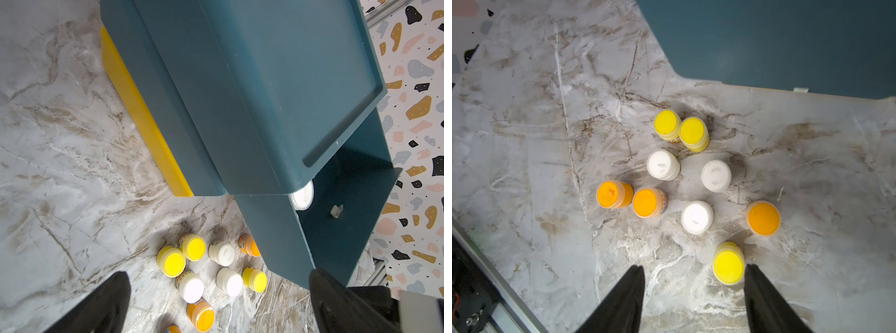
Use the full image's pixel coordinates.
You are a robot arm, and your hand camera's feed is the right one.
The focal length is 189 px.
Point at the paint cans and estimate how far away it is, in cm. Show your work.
Position in the image: (697, 217)
Opposite edges: (686, 230), (709, 204)
Size in the image = √((709 − 686)² + (230 − 204)²) = 35 px
Actual size ≈ 3.6 cm
Depth = focal length × actual size ÷ size in the image = 189 × 3.6 ÷ 35 = 19.4 cm
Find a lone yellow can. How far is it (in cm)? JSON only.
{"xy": [729, 264], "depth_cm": 19.1}
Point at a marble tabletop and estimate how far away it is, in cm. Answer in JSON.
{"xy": [865, 173], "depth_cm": 20.7}
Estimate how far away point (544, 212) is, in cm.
28.7
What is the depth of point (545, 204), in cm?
28.9
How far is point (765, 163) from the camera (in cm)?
23.1
